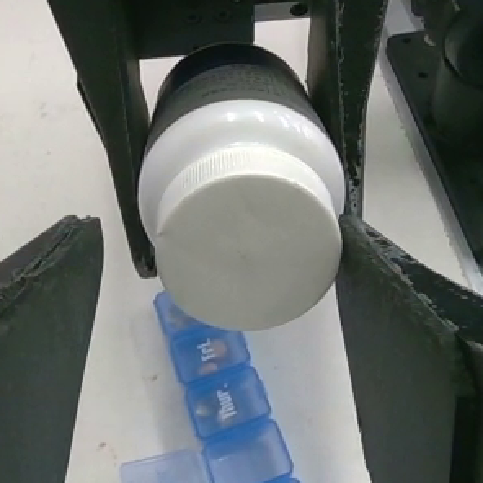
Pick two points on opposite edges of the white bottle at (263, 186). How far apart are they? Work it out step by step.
True size ≈ 4.8 cm
Opposite edges: (139, 186), (345, 186)
Size in pixels = 345 - 139 = 206 px
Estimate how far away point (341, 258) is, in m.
0.139
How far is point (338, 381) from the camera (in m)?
0.339
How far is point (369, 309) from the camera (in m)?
0.114
